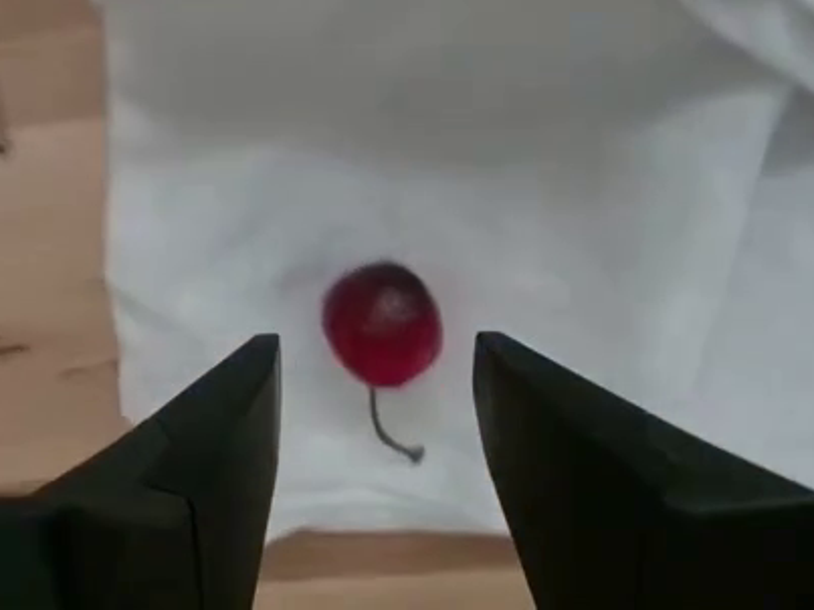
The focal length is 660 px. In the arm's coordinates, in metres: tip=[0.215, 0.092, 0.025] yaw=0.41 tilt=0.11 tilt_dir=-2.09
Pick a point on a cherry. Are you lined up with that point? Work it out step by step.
Cherry: at (380, 322)
Where the gripper would land: (387, 318)
Offset right in the image ≈ -0.001 m
Offset up in the image ≈ -0.001 m
Image right, in the arm's axes = (cos(yaw), sin(yaw)) = (cos(0.41), sin(0.41)) = (0.917, 0.399)
Image up, in the arm's axes = (-sin(yaw), cos(yaw)) = (-0.399, 0.917)
Move = offset right · image right + offset up · image up = -0.001 · (0.917, 0.399) + (-0.001) · (-0.399, 0.917) = (-0.001, -0.001) m
Goal = tip + move = (0.215, 0.092) + (-0.001, -0.001) = (0.214, 0.091) m
Length of the move = √((-0.001)² + (-0.001)²) = 0.001 m
Lined up (within 0.02 m)? 0.001 < 0.02, so yes
